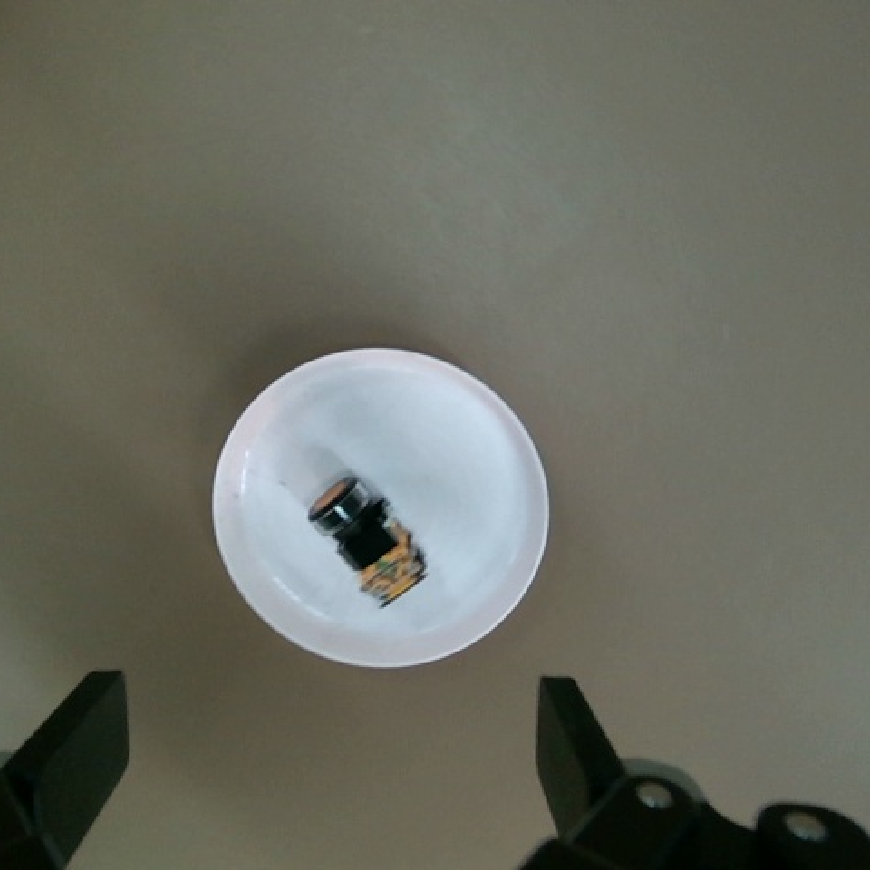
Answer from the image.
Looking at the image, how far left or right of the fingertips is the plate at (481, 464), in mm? right by 65mm
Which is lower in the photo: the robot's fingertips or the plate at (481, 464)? the robot's fingertips
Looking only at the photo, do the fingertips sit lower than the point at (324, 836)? no
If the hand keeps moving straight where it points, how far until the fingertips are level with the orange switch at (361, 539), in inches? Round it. 8in
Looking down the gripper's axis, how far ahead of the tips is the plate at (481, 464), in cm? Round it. 22cm
